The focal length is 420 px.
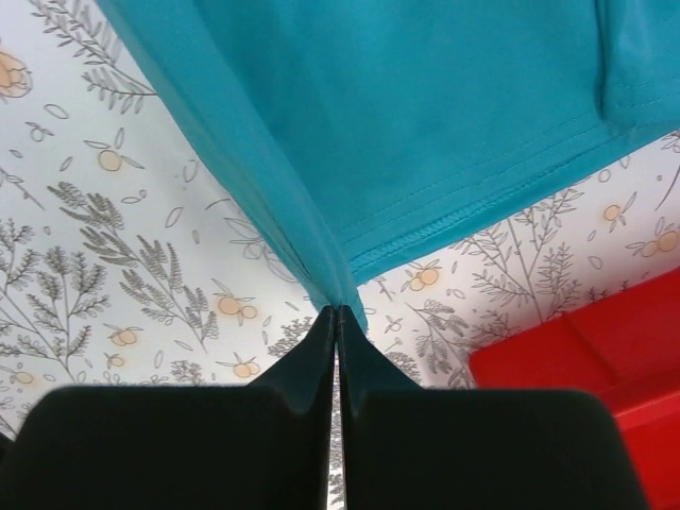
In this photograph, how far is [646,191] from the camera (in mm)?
205

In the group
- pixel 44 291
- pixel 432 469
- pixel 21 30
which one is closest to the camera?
pixel 432 469

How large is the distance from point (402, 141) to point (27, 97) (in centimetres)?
15.2

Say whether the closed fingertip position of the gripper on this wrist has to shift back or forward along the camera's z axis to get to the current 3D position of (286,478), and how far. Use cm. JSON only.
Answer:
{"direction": "back", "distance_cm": 10.3}

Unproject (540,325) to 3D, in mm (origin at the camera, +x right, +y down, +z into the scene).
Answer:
(117, 39, 243)

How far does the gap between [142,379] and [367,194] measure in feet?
0.559

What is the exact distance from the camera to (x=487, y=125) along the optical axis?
0.592 feet

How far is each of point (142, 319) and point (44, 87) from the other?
0.116 m

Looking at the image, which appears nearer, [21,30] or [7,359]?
[21,30]

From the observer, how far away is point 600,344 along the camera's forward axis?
20.9 cm

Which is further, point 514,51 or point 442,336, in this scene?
point 442,336

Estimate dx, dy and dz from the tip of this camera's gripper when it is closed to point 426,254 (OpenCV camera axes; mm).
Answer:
(44, -22, 60)

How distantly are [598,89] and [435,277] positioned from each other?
0.111 m

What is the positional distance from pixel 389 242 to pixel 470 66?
0.083m

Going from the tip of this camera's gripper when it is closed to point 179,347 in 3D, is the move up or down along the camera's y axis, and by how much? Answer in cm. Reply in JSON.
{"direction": "down", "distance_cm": 3.0}

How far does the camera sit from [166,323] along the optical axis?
22.4 cm

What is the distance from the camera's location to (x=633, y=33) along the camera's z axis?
0.161 meters

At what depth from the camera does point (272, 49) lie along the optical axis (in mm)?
159

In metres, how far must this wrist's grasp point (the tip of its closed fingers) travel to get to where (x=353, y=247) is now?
0.059

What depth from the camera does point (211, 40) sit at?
15.5cm

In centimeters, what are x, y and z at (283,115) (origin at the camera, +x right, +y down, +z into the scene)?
(-2.4, -6.0, 17.2)

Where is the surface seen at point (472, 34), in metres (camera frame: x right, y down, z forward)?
(0.051, -0.087, 0.160)

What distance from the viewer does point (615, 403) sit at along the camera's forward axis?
17.3cm

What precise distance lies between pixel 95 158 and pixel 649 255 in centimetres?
28.1

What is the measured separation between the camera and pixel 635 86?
170 mm

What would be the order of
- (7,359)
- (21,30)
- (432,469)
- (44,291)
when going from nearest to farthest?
(432,469) < (21,30) < (44,291) < (7,359)

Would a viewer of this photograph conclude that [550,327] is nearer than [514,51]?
No
